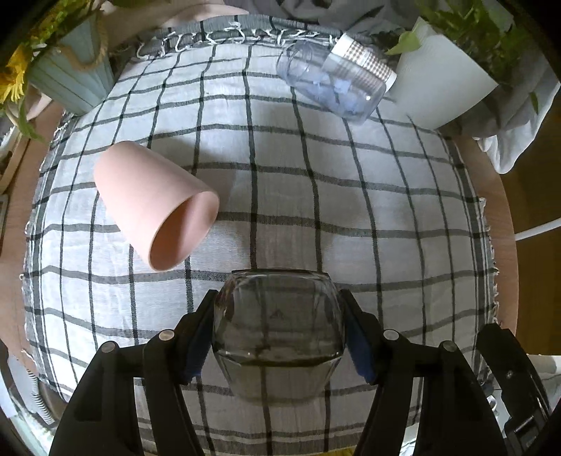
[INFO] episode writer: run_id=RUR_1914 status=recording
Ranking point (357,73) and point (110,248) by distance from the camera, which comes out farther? point (357,73)
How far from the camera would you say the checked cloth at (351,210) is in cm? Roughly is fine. 20
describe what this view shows A black gripper holds a clear container over a white cloth with dark checks, with a pink cup on its side, a clear jar and potted plants around it.
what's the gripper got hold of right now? a clear, faceted container
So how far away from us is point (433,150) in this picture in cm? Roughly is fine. 24
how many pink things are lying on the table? There is one pink thing lying on the table.
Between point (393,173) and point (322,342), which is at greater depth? point (393,173)
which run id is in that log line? The run id is RUR_1914.
